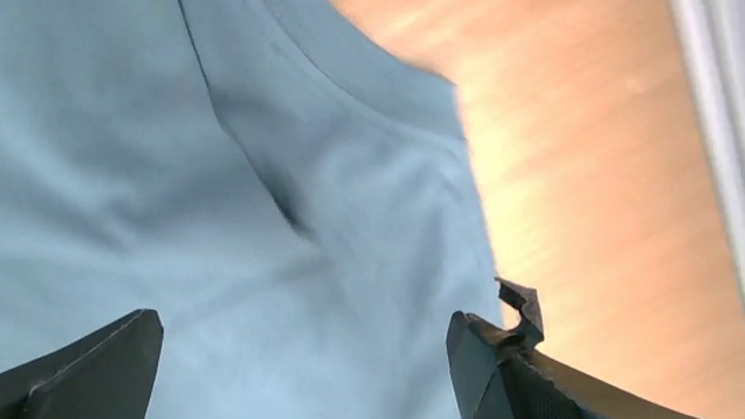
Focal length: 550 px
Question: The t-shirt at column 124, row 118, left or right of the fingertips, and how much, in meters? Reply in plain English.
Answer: The left-right offset of the t-shirt with respect to the end effector is 0.076 m left.

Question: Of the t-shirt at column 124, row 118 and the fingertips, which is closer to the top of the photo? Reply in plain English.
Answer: The t-shirt at column 124, row 118 is nearer the top of the photo than the fingertips.

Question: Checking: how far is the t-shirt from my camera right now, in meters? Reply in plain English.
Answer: Relative to the camera, the t-shirt sits at a depth of 0.229 m.

